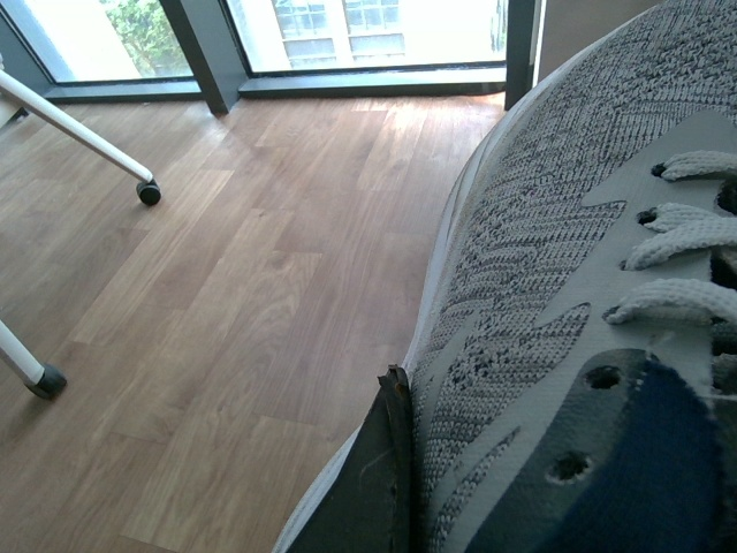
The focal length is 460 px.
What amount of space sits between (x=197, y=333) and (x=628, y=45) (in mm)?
794

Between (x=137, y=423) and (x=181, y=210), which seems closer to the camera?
(x=137, y=423)

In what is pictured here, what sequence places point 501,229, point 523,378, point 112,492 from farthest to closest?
point 112,492 → point 501,229 → point 523,378

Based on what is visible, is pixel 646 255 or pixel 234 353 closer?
pixel 646 255

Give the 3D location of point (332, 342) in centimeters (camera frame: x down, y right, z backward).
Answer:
(9.5, -5.7, -73.8)

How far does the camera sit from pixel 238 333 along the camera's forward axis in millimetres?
791

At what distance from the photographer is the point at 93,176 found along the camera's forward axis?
1.265m

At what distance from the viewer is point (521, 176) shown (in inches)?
4.52

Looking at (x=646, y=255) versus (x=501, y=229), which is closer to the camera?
(x=646, y=255)

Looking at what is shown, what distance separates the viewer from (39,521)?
638 mm

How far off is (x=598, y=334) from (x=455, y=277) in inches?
1.64

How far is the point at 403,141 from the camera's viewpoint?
1071 mm

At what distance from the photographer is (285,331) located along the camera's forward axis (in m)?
0.772

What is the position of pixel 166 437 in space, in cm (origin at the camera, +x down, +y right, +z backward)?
(23.0, -30.1, -68.3)

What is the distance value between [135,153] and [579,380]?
57.21 inches

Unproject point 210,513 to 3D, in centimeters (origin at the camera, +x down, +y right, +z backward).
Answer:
(30.1, -20.6, -59.6)

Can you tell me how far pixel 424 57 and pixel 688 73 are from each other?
1.226 m

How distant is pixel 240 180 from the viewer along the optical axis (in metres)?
1.100

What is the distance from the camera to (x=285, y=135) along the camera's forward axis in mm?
1198

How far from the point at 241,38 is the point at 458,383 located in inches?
54.91

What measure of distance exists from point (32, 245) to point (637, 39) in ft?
4.320

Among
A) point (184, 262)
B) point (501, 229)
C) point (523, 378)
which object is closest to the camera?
point (523, 378)

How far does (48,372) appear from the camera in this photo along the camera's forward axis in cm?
76.0
